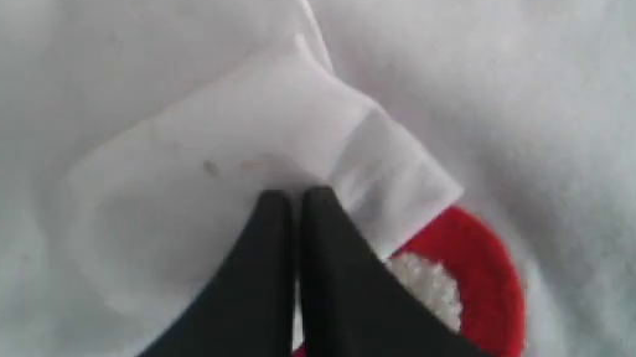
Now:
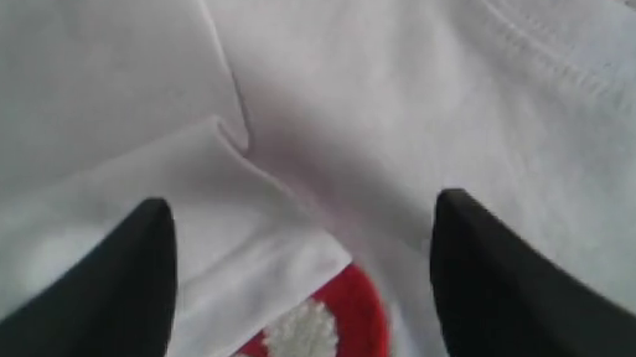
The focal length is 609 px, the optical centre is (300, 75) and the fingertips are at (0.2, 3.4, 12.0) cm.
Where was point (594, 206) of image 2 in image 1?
out of view
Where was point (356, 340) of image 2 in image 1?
[484, 308]
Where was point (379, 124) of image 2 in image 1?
[496, 48]
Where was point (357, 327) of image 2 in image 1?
[484, 292]
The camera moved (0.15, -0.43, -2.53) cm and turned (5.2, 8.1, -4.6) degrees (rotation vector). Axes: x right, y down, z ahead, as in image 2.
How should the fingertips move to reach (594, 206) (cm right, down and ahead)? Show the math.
Match in image 1: out of view, so can't triangulate
Estimated depth ≈ 13.5 cm
Right of the camera = (x − centre x) × depth / focal length = (594 − 300) × 13.5 / 609 = 6.5 cm
Down from the camera = (y − centre y) × depth / focal length = (206 − 75) × 13.5 / 609 = 2.9 cm
From the fingertips = (right, down, depth) − fingertips = (6.5, 2.9, 13.5) − (0.2, 3.4, 12.0) = (6.3, -0.5, 1.5) cm
Between the fingers? no
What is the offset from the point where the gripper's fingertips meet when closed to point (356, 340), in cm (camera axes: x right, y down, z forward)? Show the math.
Match in image 1: (484, 308)
Lens distortion: small
Without the rotation = (484, 308) rotated by (-5.2, -8.1, 4.6) degrees = (377, 376)
Disparity in y = 376 − 340 = 36 px
Pixels from centre = 376 − 75 = 301 px
Depth = (focal length × move down − pixels from centre × move ahead) / disparity = (609 × (-0.43) − 301 × (-2.53)) / 36 = (-261.87 − (-761.53)) / 36 = 499.66 / 36 = 13.9 cm
Right of the camera = (x − centre x) × depth / focal length = (356 − 300) × 13.9 / 609 = 1.3 cm
Down from the camera = (y − centre y) × depth / focal length = (340 − 75) × 13.9 / 609 = 6.0 cm
From the fingertips = (right, down, depth) − fingertips = (1.3, 6.0, 13.9) − (0.2, 3.4, 12.0) = (1.1, 2.6, 1.9) cm
Between the fingers? no
